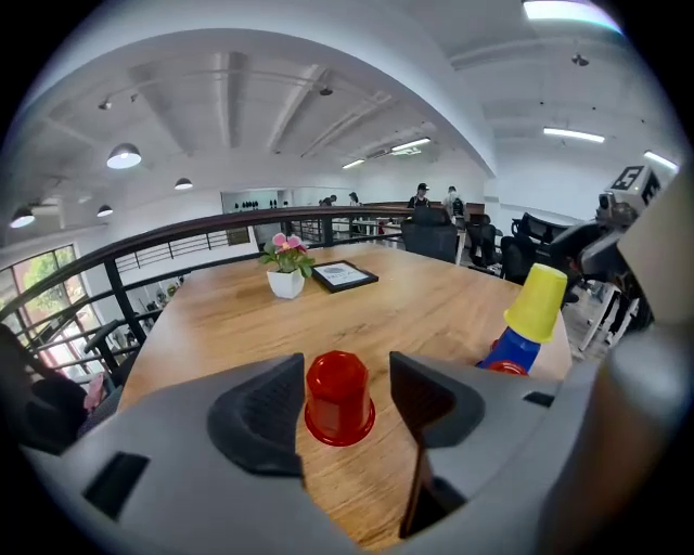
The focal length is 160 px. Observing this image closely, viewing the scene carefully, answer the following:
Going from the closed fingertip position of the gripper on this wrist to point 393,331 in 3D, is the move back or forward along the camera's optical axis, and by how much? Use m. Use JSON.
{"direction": "forward", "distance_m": 0.159}

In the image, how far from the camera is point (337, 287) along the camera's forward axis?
15.95 inches

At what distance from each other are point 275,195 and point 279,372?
6.71m

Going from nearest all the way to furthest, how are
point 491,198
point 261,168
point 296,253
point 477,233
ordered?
1. point 296,253
2. point 477,233
3. point 491,198
4. point 261,168

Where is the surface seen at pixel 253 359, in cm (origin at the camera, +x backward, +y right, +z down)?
(-20.3, -13.7, 12.2)

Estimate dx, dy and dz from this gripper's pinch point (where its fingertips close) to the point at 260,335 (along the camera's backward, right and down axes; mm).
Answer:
(-142, -157, 49)

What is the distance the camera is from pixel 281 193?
5.42 m

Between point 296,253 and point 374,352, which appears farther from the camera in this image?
point 296,253

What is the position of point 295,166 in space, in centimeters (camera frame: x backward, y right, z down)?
(-497.6, -183.7, -386.8)

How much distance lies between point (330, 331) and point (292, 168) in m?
6.37

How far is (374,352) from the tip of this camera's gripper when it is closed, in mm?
134

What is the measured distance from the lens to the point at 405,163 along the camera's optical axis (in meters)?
4.37

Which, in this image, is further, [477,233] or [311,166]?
[311,166]

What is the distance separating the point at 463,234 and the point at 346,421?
284.8cm

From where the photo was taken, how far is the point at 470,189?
3412 millimetres

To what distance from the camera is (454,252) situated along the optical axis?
48.55 inches

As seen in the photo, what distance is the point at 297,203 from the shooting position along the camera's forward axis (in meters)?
5.47

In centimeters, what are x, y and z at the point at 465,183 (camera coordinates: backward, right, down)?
(-345.1, 313.8, -246.4)

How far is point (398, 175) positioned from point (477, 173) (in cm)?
234.3

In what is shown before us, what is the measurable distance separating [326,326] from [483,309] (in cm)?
35.5

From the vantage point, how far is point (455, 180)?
141.68 inches

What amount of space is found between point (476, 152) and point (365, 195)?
3.87 m

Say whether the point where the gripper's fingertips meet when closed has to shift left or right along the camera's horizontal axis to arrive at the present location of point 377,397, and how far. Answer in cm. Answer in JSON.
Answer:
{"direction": "right", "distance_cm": 2.6}

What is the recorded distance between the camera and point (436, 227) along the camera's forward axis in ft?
4.11

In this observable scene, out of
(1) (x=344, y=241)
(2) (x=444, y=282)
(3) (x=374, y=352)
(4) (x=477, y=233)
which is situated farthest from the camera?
(4) (x=477, y=233)

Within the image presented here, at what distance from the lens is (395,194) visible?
4820 millimetres

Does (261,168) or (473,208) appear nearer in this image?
(473,208)
